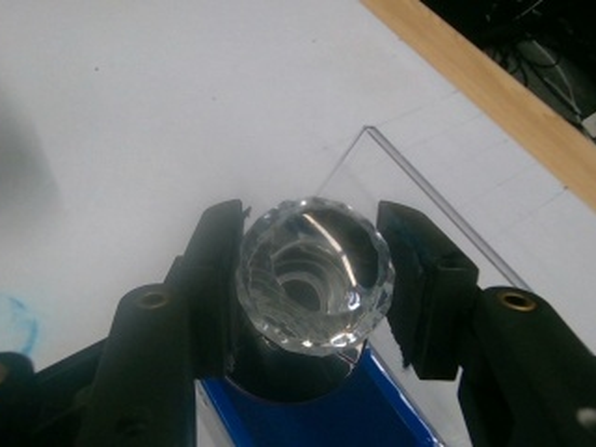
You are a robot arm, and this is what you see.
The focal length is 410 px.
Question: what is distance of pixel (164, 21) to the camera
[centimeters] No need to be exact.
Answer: 35 cm

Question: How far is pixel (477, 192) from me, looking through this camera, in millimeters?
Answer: 309 mm

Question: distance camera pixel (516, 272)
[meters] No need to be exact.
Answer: 0.28 m

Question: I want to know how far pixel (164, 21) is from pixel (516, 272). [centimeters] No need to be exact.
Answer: 35 cm

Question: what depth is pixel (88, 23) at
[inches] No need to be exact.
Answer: 13 in

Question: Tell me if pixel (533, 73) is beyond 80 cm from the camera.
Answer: yes

